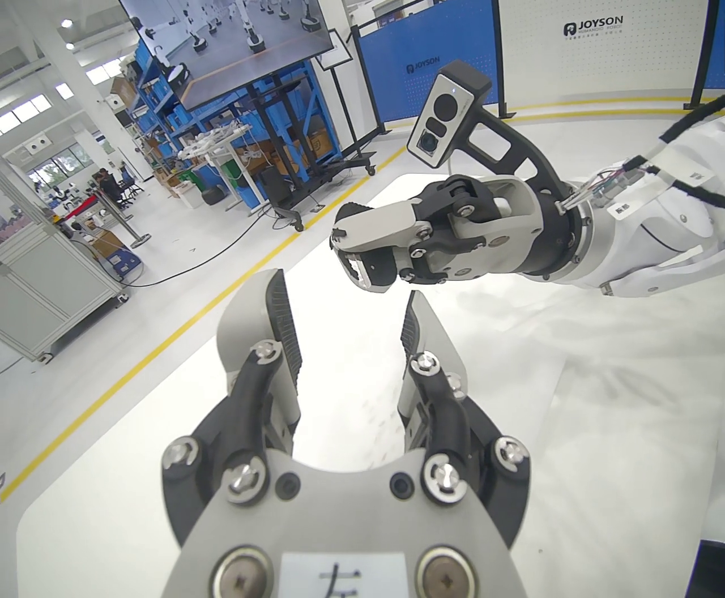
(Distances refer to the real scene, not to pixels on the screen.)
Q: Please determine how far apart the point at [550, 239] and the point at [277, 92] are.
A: 244.4 cm
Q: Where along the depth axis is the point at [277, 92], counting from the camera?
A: 196.2 cm
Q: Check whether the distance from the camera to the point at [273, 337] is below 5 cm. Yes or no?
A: No
